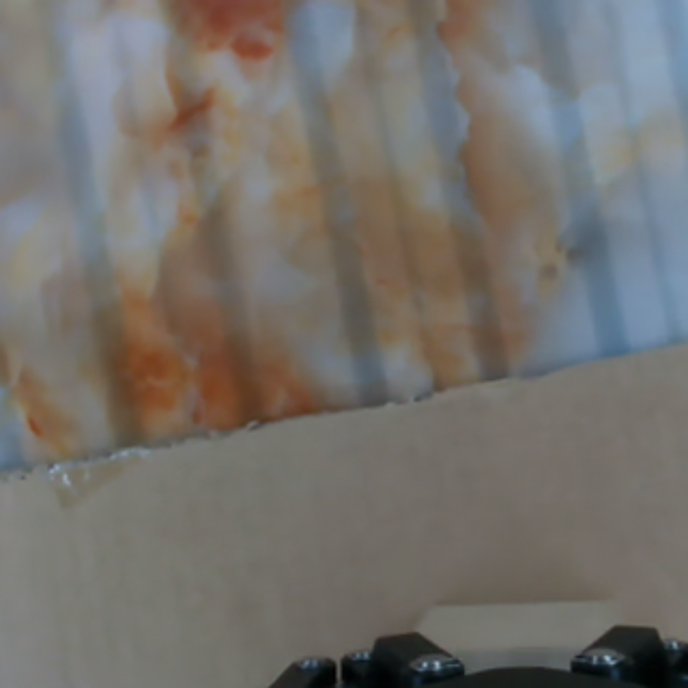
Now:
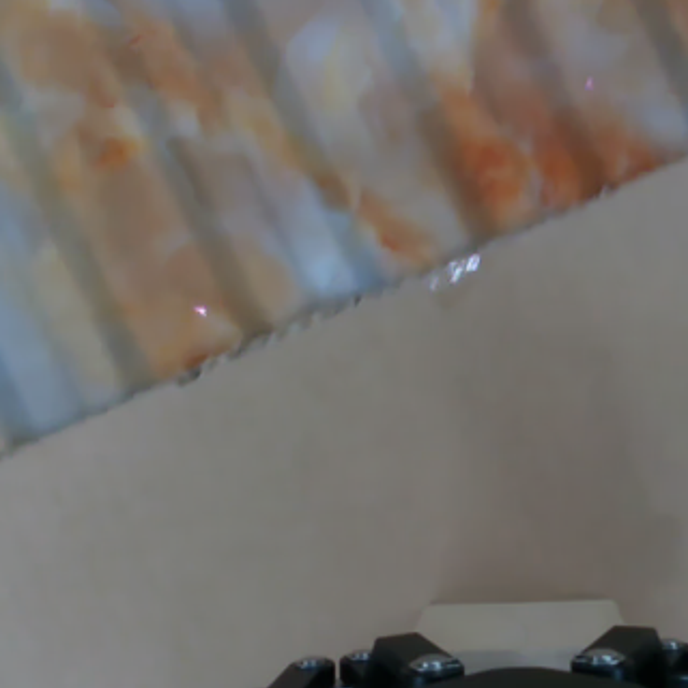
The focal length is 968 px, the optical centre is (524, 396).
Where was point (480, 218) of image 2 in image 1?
[129, 421]
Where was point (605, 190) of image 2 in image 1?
[256, 422]
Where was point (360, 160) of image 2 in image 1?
[29, 340]
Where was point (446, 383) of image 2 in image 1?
[49, 577]
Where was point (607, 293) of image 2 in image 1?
[228, 525]
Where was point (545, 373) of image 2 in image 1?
[147, 590]
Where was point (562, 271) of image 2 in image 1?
[190, 494]
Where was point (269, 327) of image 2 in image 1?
out of view
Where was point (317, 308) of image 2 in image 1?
out of view
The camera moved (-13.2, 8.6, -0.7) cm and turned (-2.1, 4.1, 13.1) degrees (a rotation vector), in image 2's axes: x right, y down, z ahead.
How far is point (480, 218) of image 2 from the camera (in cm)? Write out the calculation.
Same point in image 1: (129, 421)
Lens distortion: small
Without the rotation = (129, 421) rotated by (2.1, -4.1, -13.1) degrees = (60, 486)
Parallax in x = 60 - 480 = -420 px
Pixels from centre = 60 - 524 = -464 px
Depth = (focal length * move right - pixels from centre * move ahead) / parallax = (968 * (-13.2) - (-464) * (-0.7)) / (-420) = (-12777.6 - 324.8) / (-420) = -13102.4 / (-420) = 31.2 cm
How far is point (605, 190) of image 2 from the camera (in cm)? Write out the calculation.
Same point in image 1: (256, 422)
Lens distortion: small
Without the rotation = (256, 422) rotated by (2.1, -4.1, -13.1) degrees = (190, 456)
Parallax in x = 190 - 605 = -415 px
Pixels from centre = 190 - 524 = -334 px
Depth = (focal length * move right - pixels from centre * move ahead) / parallax = (968 * (-13.2) - (-334) * (-0.7)) / (-415) = (-12777.6 - 233.8) / (-415) = -13011.4 / (-415) = 31.4 cm
